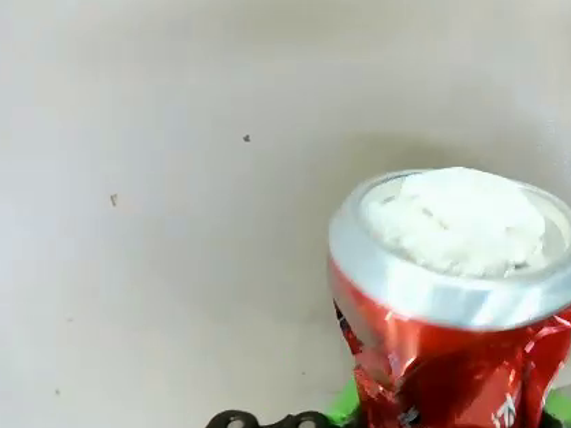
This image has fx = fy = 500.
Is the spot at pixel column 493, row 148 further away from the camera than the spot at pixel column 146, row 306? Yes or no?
No

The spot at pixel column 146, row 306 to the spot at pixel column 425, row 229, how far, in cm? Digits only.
10.7

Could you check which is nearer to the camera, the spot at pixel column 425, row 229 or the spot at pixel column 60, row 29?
spot at pixel column 425, row 229

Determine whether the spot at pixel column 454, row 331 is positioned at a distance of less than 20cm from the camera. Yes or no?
Yes

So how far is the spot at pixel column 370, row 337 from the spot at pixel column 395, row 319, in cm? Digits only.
0.9

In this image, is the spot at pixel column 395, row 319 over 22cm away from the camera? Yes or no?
No

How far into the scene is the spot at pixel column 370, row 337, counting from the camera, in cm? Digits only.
9.9

